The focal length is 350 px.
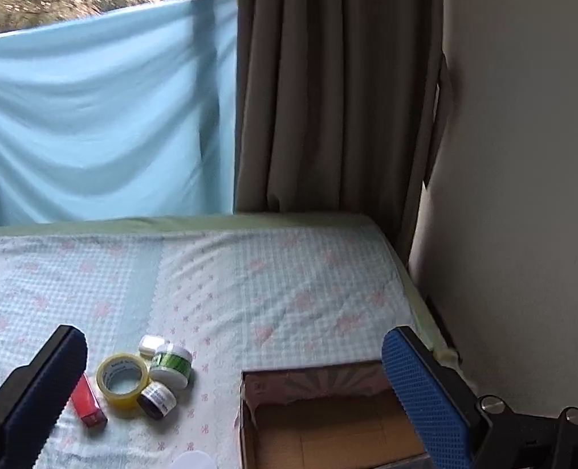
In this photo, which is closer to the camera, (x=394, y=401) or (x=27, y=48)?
(x=394, y=401)

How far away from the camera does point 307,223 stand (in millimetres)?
952

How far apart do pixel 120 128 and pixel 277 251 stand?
638 mm

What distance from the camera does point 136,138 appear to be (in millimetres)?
1000

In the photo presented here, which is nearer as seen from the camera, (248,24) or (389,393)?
(389,393)

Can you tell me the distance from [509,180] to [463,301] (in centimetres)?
33.8

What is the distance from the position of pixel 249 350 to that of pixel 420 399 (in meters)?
0.554

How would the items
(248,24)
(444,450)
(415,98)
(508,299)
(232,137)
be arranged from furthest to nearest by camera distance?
(232,137)
(415,98)
(248,24)
(508,299)
(444,450)

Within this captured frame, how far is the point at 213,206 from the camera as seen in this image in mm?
1189

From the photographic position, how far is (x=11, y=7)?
63.9 cm

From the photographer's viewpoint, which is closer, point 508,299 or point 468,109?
point 508,299

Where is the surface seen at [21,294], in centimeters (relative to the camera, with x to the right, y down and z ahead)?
(-61.8, 14.8, 63.3)

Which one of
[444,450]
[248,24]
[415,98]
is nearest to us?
[444,450]

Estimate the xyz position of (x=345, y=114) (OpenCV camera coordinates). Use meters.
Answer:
(0.156, -0.315, 0.882)

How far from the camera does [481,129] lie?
27.51 inches

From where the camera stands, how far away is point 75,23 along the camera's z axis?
0.739m

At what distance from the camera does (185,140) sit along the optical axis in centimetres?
104.0

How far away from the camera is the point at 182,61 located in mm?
886

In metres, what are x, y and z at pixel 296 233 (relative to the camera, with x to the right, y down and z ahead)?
(0.018, -0.002, 0.898)

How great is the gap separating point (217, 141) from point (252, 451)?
892 mm

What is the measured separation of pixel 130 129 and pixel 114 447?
905 millimetres

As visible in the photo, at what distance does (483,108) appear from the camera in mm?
676

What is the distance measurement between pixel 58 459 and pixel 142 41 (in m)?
1.032
